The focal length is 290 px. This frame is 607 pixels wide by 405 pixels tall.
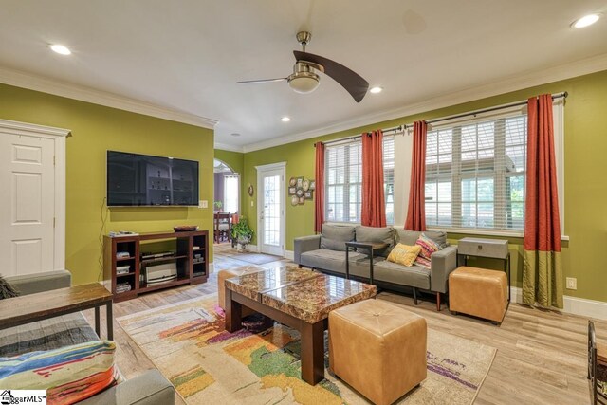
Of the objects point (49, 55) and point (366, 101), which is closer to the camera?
point (49, 55)

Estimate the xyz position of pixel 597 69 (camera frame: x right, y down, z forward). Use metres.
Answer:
(3.13, -1.42, 3.05)

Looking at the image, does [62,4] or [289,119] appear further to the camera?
[289,119]

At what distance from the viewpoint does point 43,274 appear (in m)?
2.39

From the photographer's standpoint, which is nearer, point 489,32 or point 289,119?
point 489,32

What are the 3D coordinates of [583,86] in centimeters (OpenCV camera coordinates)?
(307, -127, 313)

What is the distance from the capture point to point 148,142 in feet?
14.4

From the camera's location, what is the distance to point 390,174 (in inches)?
185

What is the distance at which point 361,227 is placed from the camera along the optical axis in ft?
15.3

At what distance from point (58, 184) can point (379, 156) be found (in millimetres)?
4511

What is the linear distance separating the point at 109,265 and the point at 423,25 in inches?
180

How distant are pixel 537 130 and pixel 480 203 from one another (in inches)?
41.0

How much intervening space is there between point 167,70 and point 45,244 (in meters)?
2.60

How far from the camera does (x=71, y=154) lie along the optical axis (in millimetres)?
3729

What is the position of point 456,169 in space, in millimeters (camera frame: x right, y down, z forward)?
(2140, -464, 3990)

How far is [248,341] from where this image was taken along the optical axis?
2.52 m

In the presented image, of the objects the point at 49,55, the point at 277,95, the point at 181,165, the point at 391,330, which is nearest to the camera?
the point at 391,330

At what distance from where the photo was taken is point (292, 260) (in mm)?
6156

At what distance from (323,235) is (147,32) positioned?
3.70 meters

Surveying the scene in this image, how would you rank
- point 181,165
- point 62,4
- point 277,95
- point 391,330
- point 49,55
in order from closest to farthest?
point 391,330 < point 62,4 < point 49,55 < point 277,95 < point 181,165

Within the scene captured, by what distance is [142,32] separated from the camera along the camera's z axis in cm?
253

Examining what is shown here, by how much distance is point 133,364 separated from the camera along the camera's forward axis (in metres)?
2.22

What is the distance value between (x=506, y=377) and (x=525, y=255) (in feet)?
5.99
